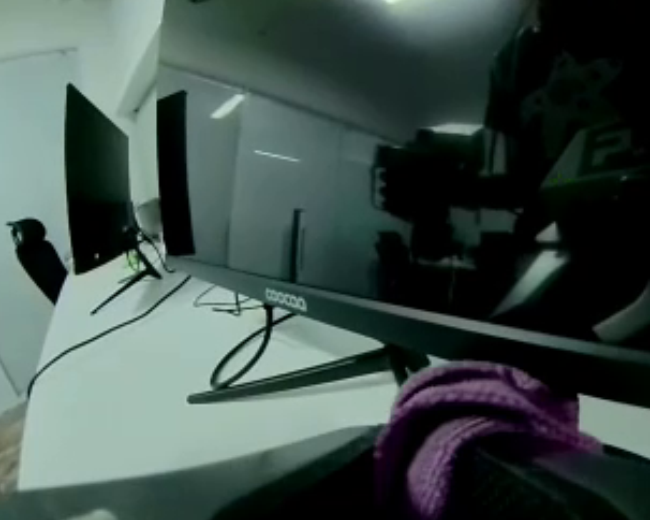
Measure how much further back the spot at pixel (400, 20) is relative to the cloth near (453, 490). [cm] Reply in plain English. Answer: Depth difference is 3.3 centimetres.
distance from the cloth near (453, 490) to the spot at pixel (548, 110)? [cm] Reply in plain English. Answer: roughly 11.6 centimetres
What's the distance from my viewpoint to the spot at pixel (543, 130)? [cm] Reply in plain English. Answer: Around 7.4 centimetres.
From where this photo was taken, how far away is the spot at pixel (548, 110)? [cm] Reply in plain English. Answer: Maybe 7.2 centimetres.
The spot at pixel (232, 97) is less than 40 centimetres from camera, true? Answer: yes
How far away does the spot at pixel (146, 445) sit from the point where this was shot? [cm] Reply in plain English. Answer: Approximately 27.7 centimetres.
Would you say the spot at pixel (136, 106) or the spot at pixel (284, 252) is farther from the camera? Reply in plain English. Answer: I think the spot at pixel (136, 106).
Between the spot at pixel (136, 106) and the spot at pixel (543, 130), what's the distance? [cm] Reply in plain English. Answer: Around 310.7 centimetres, point to point.
